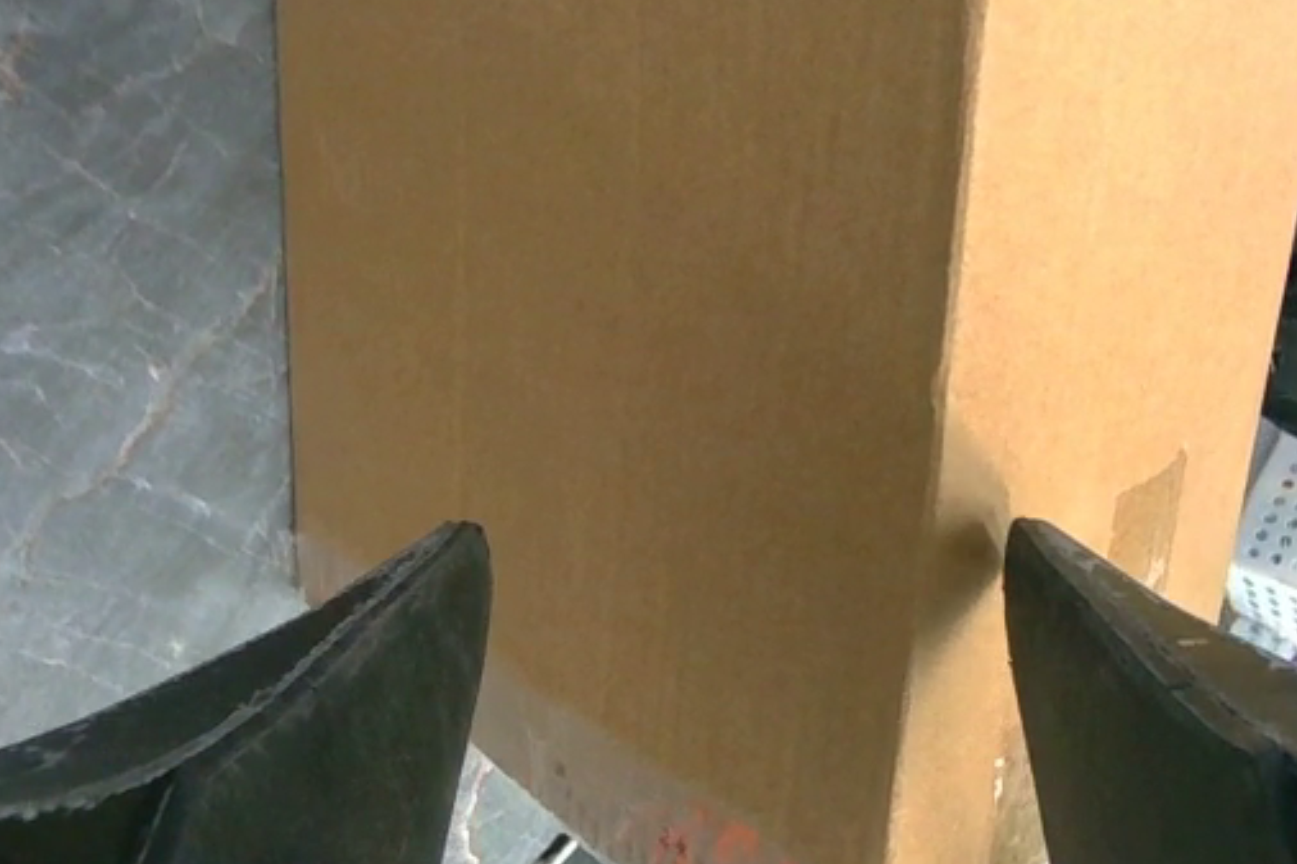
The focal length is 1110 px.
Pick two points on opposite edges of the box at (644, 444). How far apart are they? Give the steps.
Real size ≈ 21.3 cm
Opposite edges: (295, 456), (1251, 425)
Apparent size = √((1251 - 295)² + (456 - 425)²) = 957 px
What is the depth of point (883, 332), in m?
0.138
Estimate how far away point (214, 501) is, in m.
0.267
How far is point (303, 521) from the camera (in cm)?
27.8
